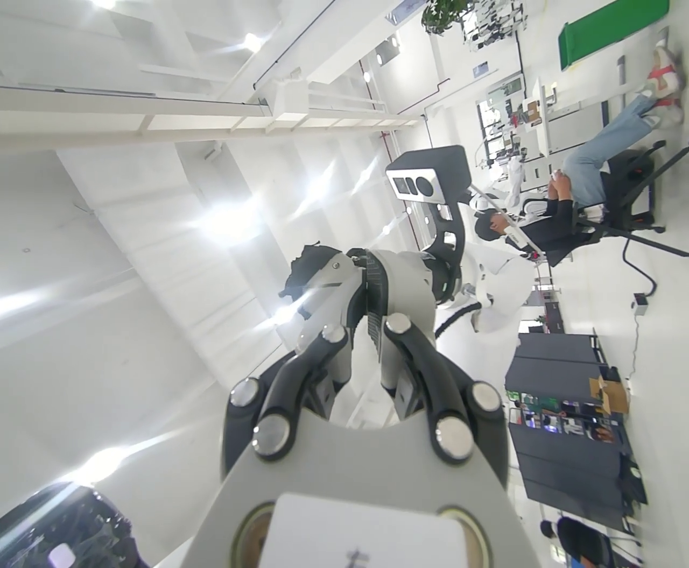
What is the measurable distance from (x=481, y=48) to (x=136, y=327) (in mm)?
8755

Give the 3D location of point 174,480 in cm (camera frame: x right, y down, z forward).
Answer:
(-284.0, 320.2, 355.9)

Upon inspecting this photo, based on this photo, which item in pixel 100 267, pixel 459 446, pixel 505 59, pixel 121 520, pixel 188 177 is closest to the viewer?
pixel 459 446

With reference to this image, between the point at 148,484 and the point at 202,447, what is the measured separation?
674 mm

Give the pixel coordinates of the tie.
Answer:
[302, 270]

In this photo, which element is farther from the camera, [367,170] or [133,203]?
[367,170]

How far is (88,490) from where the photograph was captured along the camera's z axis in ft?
1.317

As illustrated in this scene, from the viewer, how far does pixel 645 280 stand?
215.9cm

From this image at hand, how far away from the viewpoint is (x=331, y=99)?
5.722m

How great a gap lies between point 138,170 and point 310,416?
5.355 meters

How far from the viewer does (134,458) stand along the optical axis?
3306mm

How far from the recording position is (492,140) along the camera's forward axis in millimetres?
6319

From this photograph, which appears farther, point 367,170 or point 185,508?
point 367,170

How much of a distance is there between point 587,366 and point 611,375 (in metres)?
0.478

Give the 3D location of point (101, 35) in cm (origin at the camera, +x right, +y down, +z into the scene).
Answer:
(-357.1, -311.7, 319.3)

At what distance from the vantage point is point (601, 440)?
3.307m

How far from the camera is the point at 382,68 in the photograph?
6.560 m

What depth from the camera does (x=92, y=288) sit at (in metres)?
3.399
